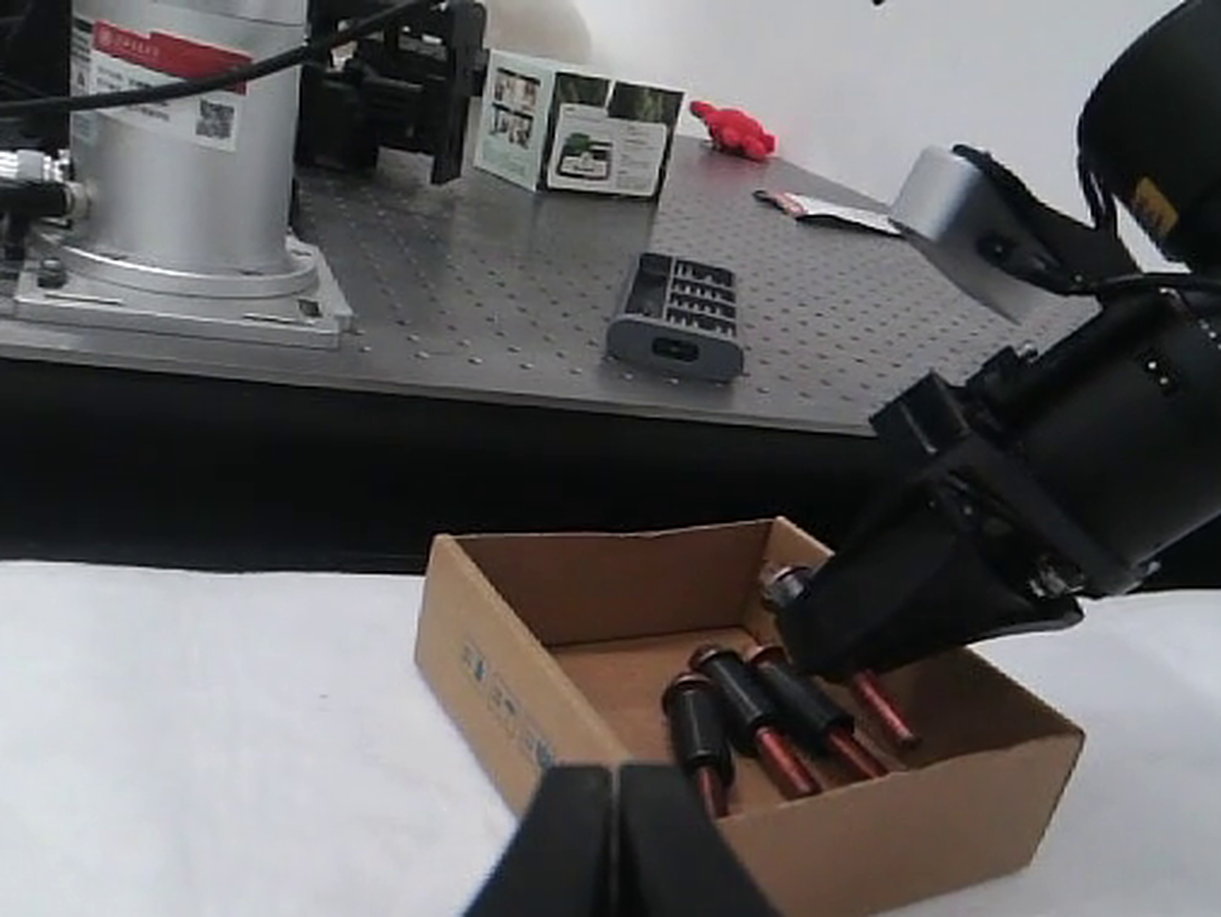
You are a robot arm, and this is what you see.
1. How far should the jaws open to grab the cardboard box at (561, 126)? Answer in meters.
0.090 m.
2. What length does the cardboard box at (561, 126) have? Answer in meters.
0.159 m.
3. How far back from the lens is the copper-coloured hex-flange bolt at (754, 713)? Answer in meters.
0.381 m.
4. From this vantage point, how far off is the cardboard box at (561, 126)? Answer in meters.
0.946 m.
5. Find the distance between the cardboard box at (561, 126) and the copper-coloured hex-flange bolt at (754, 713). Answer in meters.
0.684 m.
